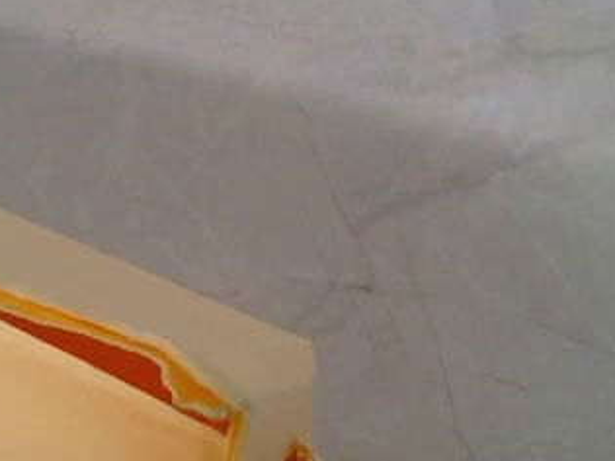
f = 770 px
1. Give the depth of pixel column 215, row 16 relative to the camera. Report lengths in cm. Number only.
24.4
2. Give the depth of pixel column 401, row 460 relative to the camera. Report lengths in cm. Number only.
19.1
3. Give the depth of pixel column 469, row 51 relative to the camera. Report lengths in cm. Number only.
22.9
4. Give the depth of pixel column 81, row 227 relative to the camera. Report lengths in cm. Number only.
22.3
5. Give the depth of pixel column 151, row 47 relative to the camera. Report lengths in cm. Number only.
24.3
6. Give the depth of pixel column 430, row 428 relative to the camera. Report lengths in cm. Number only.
19.3
